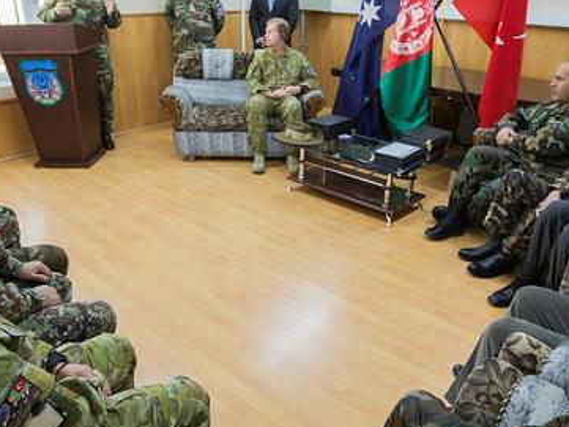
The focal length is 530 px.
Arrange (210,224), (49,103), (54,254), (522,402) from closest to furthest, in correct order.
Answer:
(522,402), (54,254), (210,224), (49,103)

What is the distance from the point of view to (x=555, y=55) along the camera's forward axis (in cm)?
414

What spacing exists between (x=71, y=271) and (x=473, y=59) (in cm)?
372

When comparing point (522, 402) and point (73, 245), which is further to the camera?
point (73, 245)

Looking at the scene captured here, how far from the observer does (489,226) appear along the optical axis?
9.73 feet

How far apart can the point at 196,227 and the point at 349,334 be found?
1.38m

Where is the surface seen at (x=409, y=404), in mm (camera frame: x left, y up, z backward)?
(-318, -488, -1339)

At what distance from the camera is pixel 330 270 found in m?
2.90

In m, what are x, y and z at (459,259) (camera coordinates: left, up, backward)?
(-1.01, -0.27, -3.06)

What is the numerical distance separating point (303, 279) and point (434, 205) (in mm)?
1394

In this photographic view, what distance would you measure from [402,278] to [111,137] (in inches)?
122

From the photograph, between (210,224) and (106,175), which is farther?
(106,175)

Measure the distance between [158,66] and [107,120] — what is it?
3.08 ft

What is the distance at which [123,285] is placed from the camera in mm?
2698

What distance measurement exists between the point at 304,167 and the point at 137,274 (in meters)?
1.63

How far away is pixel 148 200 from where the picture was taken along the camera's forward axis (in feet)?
12.2

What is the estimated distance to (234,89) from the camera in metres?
4.77

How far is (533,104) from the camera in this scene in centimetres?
365

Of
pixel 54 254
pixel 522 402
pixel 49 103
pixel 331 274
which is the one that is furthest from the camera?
pixel 49 103

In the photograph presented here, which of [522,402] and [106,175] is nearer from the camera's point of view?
[522,402]

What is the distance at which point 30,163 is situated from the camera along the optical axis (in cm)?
439

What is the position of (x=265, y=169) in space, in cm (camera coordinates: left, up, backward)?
(15, 36, -438)

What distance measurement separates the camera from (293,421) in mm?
1881
